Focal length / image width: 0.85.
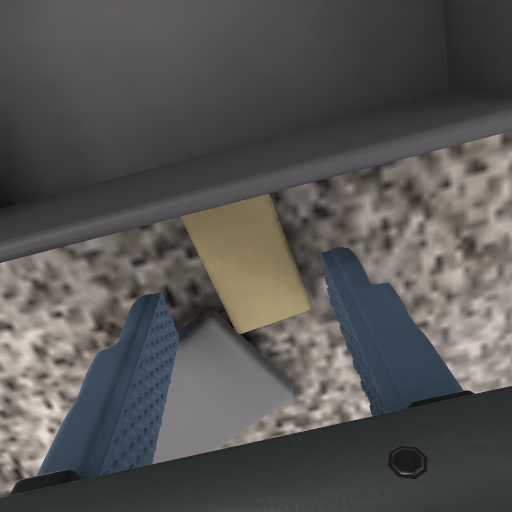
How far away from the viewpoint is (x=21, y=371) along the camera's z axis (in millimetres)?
173

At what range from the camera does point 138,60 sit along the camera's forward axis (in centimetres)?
12.5

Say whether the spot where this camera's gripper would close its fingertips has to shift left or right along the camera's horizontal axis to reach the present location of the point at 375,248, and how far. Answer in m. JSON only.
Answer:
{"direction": "right", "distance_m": 0.046}

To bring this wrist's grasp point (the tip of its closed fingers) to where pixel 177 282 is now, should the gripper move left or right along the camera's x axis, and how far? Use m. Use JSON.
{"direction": "left", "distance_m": 0.026}

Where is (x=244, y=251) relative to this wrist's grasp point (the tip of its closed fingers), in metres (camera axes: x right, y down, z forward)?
(-0.001, -0.016, -0.003)

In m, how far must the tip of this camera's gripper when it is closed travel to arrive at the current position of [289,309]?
0.017

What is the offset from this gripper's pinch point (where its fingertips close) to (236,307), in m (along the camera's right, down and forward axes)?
(-0.004, 0.005, 0.006)

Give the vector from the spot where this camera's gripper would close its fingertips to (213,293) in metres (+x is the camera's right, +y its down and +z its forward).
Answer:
(-0.013, 0.000, 0.010)

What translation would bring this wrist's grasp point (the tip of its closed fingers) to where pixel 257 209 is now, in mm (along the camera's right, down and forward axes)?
(3, -29, -9)

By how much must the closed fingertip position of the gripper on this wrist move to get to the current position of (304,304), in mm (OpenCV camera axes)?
(21, 3, 6)

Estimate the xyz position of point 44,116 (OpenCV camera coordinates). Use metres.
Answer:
(-0.063, -0.041, 0.130)

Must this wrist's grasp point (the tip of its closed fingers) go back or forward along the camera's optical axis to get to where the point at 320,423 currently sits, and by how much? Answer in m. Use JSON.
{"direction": "forward", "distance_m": 0.038}

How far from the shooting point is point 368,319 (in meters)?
0.104

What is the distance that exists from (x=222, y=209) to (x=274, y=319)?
0.046m

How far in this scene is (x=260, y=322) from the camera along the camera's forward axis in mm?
161

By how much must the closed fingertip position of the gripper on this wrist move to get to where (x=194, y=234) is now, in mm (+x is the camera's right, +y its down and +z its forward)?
(-17, -21, -6)

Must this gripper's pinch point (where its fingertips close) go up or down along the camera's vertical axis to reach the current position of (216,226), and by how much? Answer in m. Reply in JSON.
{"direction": "up", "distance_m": 0.024}

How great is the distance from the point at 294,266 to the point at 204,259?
0.031 m

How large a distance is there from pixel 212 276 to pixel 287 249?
0.028 meters

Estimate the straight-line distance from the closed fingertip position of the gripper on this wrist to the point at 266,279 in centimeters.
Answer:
0.9
